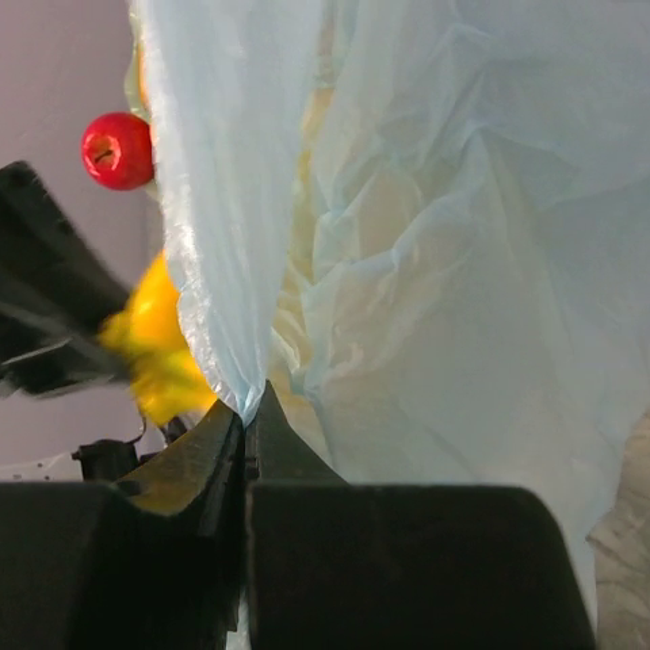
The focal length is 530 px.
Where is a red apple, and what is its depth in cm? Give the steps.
Position in the image: (118, 149)
Opposite edges: (112, 112), (120, 190)
Span in pixels = √((120 - 112)² + (190 - 112)²) = 78 px
Actual span ≈ 7.5 cm
Depth = focal length × actual span / span in pixels = 530 × 7.5 / 78 = 51.0 cm
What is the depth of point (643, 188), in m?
0.188
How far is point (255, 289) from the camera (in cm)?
13.2
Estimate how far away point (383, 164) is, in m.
0.228
